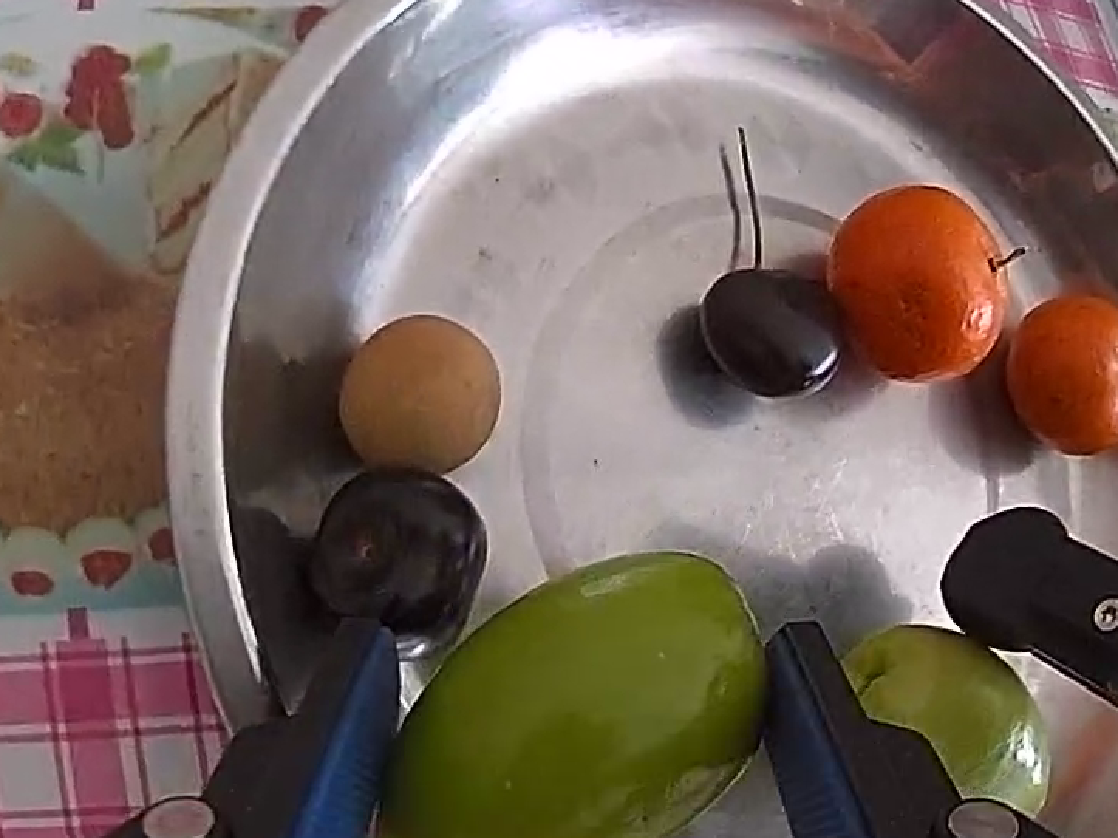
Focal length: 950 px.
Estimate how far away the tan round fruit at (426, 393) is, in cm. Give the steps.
True span ≈ 2.6 cm
Opposite edges: (340, 385), (502, 401)
Span in the image = √((502 − 340)² + (401 − 385)²) = 163 px
Depth = focal length × true span / span in the image = 950 × 2.6 / 163 = 15.2 cm
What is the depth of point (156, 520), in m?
0.148
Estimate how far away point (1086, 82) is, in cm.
26.6
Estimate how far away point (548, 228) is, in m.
0.185
